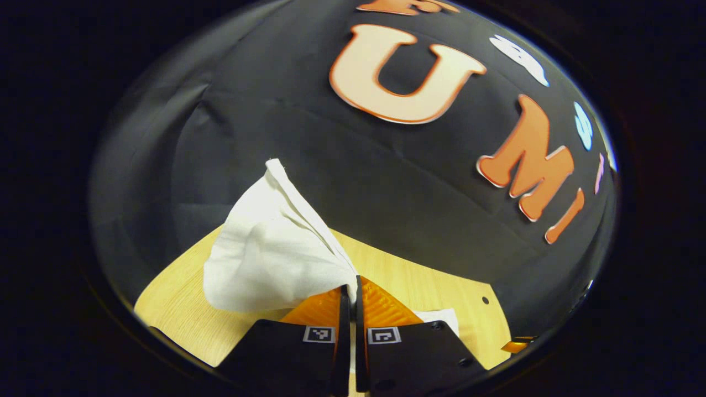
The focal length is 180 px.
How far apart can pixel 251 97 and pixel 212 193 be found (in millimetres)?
316

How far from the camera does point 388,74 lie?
28.0cm

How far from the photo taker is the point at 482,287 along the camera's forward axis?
53.8 centimetres

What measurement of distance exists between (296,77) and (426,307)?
2.516 ft

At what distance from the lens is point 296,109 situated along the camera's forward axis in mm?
349

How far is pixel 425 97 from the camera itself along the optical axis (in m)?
0.29

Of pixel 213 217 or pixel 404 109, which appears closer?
pixel 404 109

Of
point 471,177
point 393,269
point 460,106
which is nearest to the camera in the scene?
point 460,106

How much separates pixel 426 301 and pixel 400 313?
0.48 metres

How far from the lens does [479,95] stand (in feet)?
0.84

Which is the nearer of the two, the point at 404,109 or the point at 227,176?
the point at 404,109

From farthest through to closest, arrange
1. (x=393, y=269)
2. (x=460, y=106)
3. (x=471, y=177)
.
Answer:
(x=393, y=269) → (x=471, y=177) → (x=460, y=106)

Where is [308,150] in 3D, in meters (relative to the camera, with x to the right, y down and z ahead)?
(-0.106, -0.129, 0.396)

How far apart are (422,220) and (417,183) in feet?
0.40

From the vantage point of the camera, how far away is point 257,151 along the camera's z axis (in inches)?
15.48

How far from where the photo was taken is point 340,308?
0.275 feet

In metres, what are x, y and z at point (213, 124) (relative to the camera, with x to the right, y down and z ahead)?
(-0.347, -0.211, 0.299)

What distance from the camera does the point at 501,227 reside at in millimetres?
406

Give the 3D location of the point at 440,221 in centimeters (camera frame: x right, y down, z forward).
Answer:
(23.6, 7.1, 43.0)

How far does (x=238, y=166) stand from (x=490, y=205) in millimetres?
698

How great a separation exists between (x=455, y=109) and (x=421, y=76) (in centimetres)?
11.0

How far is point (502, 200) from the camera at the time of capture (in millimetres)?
366

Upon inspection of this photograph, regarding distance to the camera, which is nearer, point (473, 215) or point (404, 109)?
point (404, 109)
